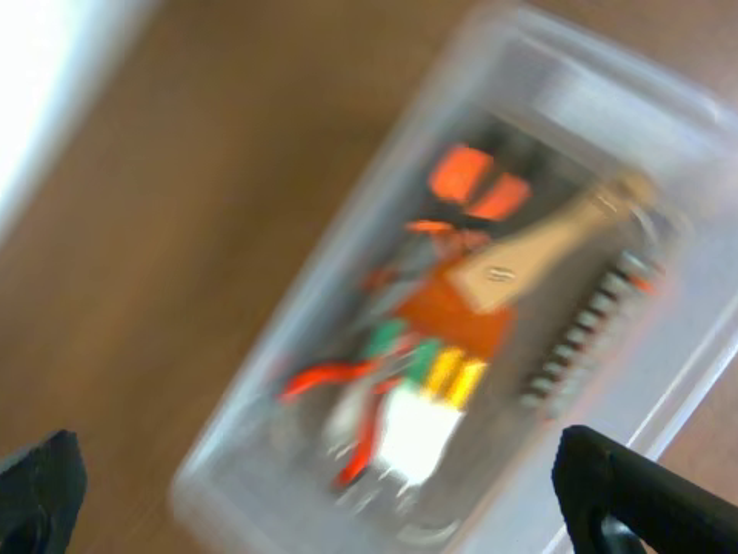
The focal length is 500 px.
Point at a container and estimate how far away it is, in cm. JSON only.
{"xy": [534, 79], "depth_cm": 29.4}
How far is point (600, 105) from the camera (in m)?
0.293
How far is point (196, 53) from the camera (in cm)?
41.6
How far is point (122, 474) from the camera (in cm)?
40.7
